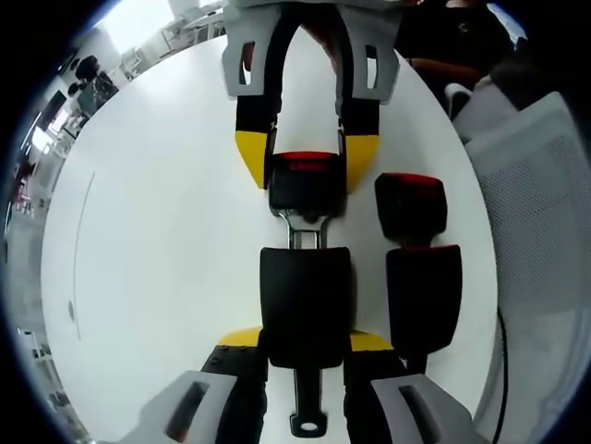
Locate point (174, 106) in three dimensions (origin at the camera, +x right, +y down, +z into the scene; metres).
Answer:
(-0.183, -0.183, 0.186)

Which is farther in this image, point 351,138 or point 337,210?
point 337,210

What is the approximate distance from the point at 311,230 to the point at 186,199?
11.4 centimetres

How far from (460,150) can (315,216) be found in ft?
0.638

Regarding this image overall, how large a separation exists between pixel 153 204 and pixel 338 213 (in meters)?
0.176

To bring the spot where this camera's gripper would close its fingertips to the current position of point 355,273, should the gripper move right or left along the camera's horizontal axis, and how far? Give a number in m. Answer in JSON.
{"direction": "right", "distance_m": 0.032}

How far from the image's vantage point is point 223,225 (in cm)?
14.3

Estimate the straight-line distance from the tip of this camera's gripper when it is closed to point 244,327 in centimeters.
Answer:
4.9

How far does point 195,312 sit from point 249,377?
96 mm

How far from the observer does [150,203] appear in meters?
0.152

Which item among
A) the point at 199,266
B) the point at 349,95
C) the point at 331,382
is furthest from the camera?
the point at 199,266

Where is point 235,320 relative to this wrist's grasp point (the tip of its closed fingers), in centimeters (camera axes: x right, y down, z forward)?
(-5.4, 0.3, 1.2)

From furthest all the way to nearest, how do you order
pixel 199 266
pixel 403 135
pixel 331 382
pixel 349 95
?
1. pixel 403 135
2. pixel 199 266
3. pixel 331 382
4. pixel 349 95

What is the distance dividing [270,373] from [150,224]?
169 mm

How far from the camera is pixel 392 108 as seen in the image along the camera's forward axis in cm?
16.8

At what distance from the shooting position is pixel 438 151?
0.155 metres

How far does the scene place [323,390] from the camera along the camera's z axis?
113mm

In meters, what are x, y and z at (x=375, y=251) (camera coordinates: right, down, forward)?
(0.051, 0.011, 0.135)

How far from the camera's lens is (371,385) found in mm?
53

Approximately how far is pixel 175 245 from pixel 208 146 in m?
0.100

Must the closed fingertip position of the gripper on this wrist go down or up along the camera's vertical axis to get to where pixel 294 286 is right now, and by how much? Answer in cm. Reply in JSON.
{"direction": "up", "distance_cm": 3.3}

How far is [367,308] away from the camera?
4.97 inches

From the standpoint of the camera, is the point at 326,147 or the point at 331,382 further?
the point at 326,147

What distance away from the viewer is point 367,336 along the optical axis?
0.298 ft

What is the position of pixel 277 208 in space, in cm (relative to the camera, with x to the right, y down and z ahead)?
(-1.7, -1.8, 12.5)

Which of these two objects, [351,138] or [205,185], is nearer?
[351,138]

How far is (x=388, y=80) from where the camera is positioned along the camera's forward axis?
77mm
